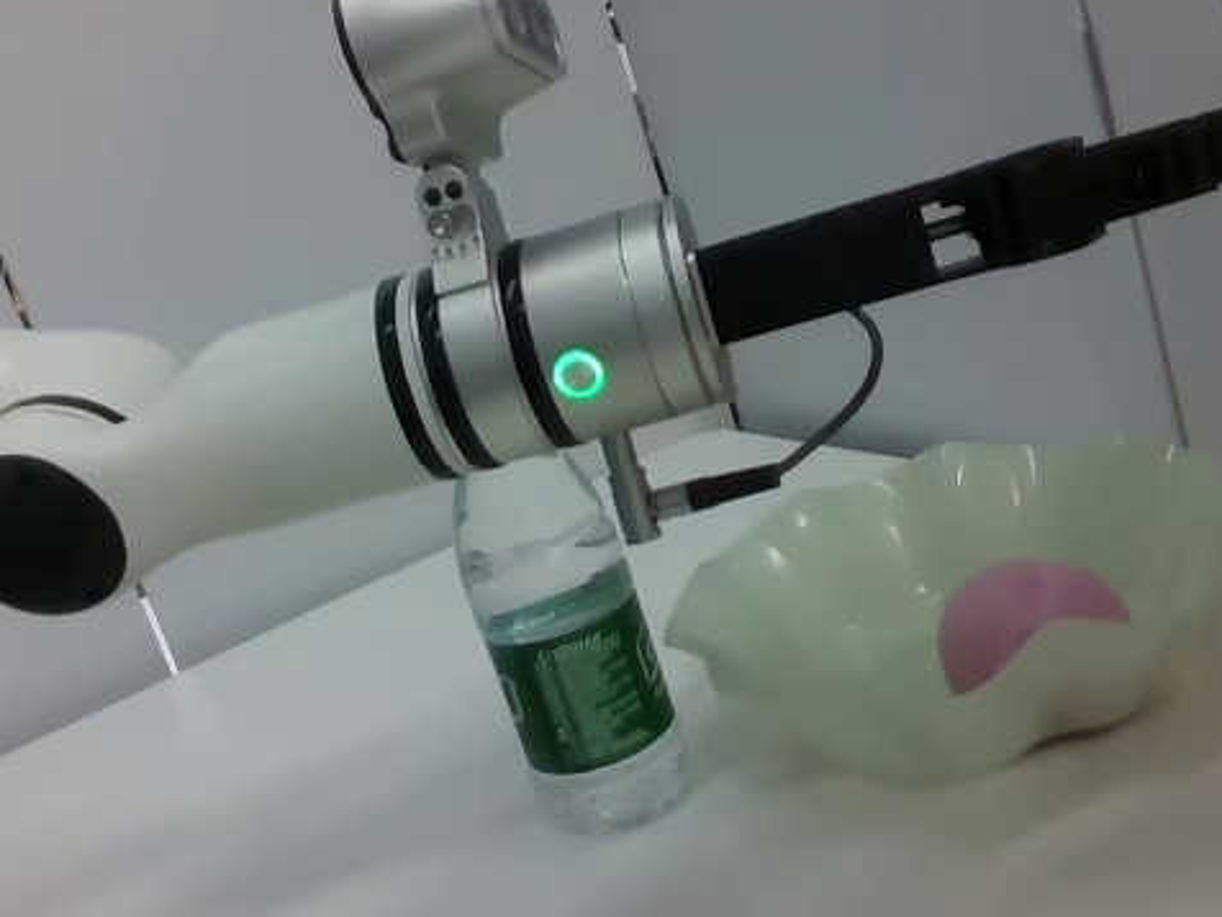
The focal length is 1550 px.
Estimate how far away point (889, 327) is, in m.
0.851
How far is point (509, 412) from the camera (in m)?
0.400
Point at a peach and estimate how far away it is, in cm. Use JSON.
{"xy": [1030, 625], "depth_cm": 51.9}
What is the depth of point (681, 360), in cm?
38.8
